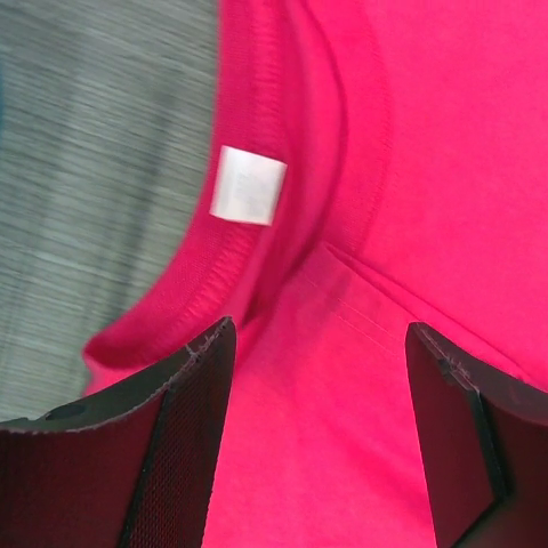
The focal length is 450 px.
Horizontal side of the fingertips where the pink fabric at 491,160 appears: right
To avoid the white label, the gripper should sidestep right.
